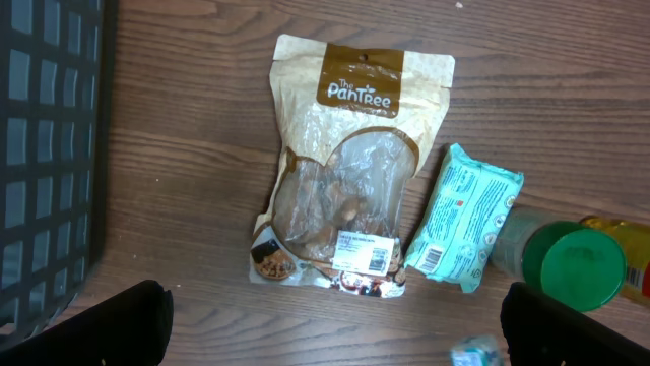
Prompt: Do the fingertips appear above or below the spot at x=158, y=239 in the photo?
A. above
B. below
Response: B

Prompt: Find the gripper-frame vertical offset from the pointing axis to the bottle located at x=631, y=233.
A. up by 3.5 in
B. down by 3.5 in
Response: B

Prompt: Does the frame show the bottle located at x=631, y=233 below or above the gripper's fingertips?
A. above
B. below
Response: A

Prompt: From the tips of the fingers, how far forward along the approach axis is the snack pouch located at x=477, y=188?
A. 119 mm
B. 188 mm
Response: B

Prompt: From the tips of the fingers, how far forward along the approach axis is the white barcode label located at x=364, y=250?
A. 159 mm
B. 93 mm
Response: A

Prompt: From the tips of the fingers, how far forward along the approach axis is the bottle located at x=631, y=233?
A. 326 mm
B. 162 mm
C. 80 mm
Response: B

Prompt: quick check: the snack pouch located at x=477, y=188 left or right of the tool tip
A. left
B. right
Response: B

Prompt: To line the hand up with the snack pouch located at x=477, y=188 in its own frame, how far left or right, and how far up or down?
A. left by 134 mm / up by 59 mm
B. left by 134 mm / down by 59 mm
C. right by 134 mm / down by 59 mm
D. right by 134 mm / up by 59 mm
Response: C

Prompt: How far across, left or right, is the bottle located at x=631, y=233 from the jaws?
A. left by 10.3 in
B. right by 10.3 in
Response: B

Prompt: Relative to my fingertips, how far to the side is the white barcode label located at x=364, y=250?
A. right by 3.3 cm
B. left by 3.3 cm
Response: A

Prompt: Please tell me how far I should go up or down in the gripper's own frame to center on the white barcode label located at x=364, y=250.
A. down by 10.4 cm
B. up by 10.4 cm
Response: A

